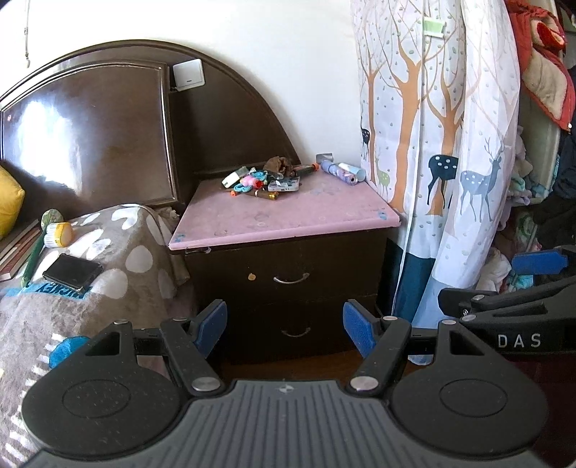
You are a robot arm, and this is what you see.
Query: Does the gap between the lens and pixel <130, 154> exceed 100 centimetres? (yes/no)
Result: no
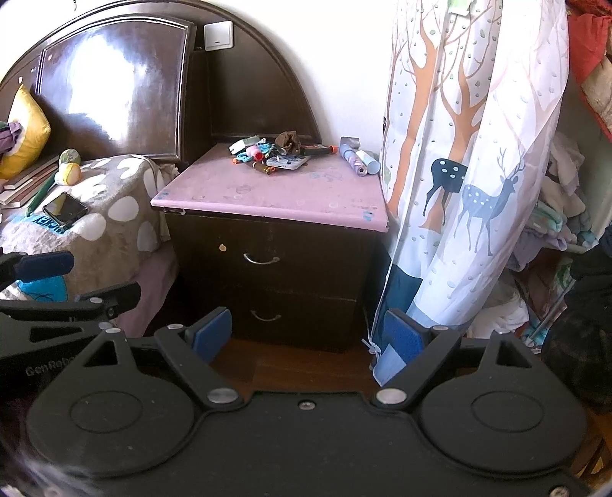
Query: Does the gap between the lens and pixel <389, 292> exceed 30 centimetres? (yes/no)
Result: yes
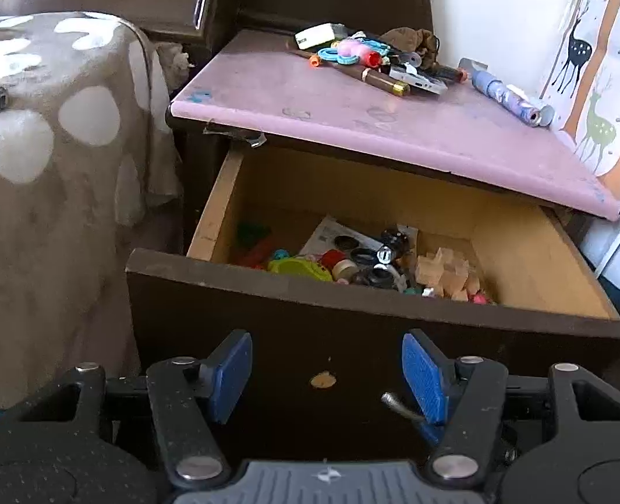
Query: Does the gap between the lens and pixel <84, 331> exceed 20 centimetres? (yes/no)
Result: yes
